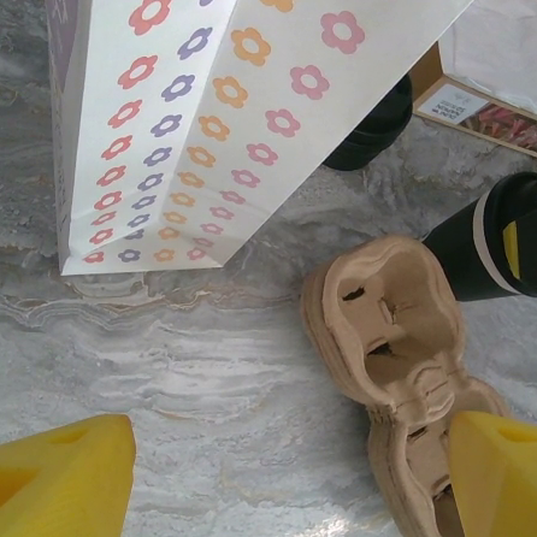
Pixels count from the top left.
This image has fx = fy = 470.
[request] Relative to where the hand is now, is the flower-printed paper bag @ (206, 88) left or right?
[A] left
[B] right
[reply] [A]
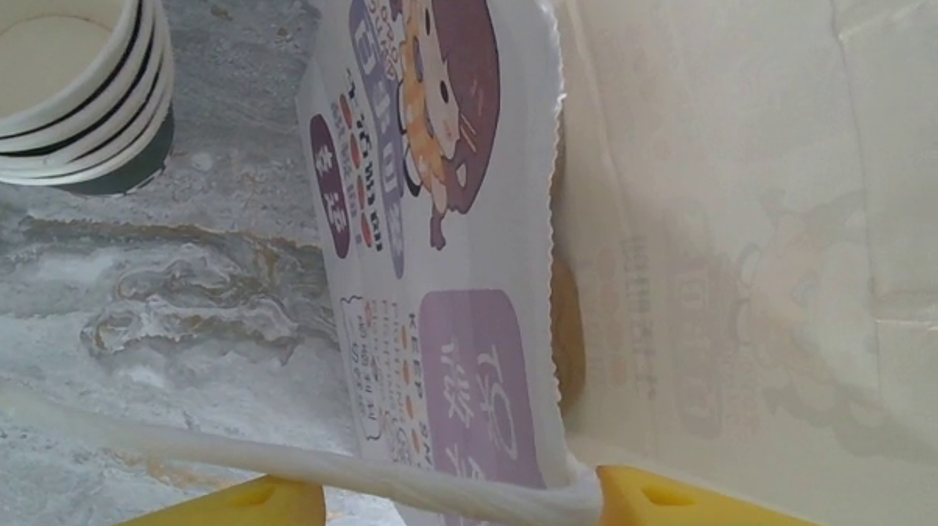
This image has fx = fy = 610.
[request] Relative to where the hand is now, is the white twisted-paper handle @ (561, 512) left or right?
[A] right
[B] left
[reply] [A]
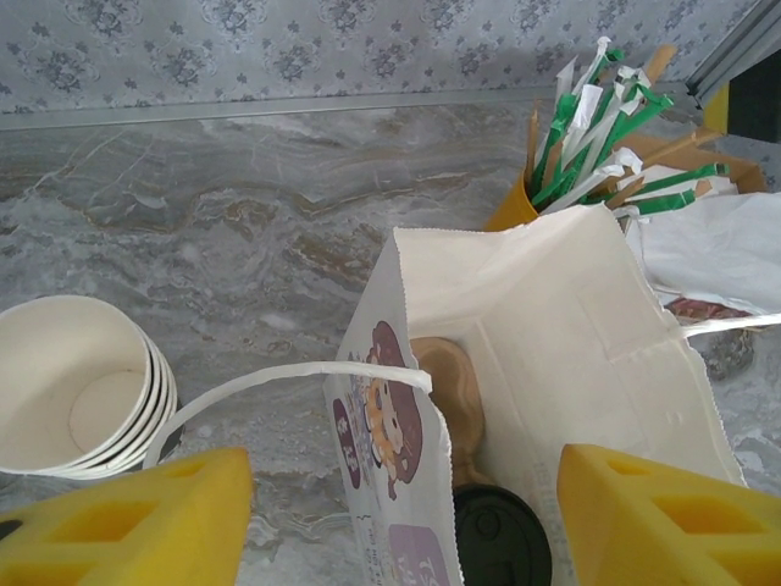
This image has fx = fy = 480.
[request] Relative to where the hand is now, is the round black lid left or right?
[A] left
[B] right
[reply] [B]
